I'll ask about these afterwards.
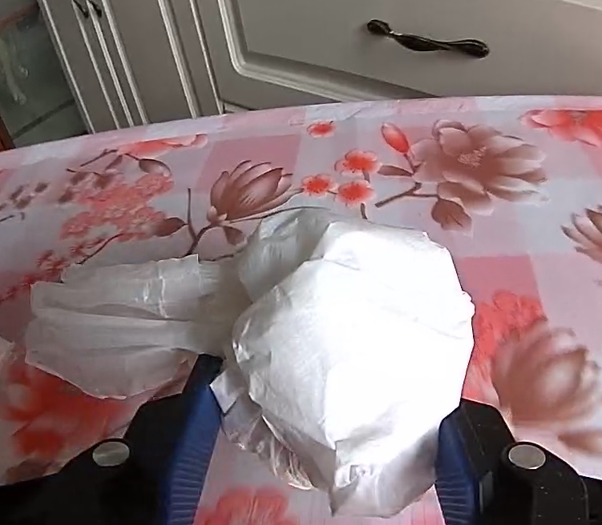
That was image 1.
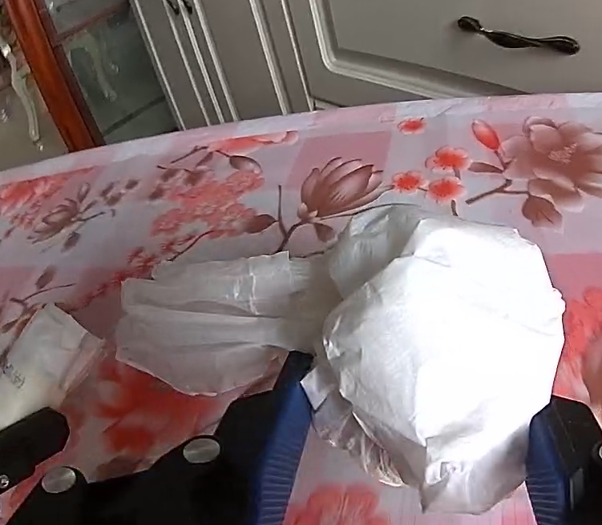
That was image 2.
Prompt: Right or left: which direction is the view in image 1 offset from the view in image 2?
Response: right

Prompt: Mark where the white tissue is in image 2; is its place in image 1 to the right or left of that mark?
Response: left

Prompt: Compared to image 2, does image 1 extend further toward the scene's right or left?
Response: right

